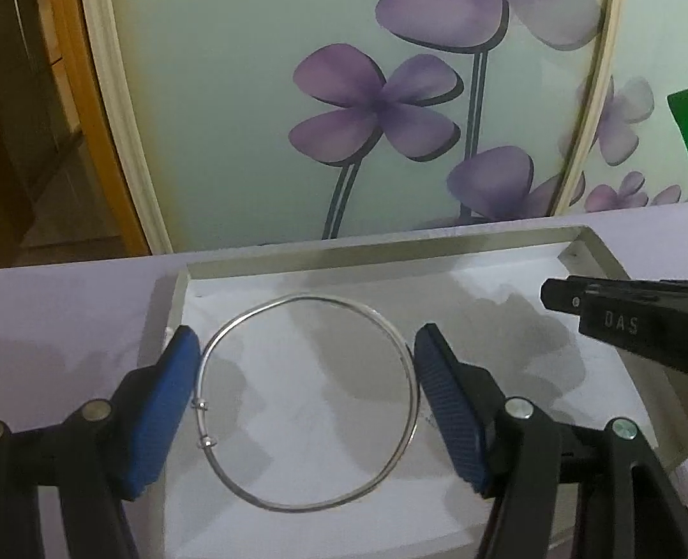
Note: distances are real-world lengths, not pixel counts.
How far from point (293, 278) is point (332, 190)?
0.431 m

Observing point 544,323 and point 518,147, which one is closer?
point 544,323

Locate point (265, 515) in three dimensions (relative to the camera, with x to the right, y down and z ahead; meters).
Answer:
(-0.033, 0.110, 0.155)

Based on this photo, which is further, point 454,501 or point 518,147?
point 518,147

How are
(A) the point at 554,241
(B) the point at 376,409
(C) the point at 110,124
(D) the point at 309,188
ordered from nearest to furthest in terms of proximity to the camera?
(B) the point at 376,409
(A) the point at 554,241
(C) the point at 110,124
(D) the point at 309,188

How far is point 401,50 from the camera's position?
48.9 cm

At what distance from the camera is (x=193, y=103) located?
49.0cm

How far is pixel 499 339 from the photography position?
0.226 meters

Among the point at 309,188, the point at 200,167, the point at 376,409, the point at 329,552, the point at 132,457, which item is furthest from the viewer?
the point at 309,188

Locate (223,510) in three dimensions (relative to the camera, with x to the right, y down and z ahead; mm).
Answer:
(-53, 110, 154)

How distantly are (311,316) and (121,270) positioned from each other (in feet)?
0.475

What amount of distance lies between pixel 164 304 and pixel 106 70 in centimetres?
39.4

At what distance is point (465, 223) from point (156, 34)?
2.131 ft

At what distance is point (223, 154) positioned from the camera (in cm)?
56.3

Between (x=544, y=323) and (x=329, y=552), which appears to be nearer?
(x=329, y=552)

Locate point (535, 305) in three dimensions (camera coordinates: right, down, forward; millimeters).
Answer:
(130, 20, 244)

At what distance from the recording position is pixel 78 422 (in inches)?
2.54

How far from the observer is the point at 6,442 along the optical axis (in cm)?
5.4

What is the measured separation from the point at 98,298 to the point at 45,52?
236.7 centimetres

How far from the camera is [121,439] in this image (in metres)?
0.066

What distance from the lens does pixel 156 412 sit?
7.8 centimetres

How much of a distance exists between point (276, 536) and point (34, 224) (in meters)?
1.977

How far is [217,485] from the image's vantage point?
6.38 inches
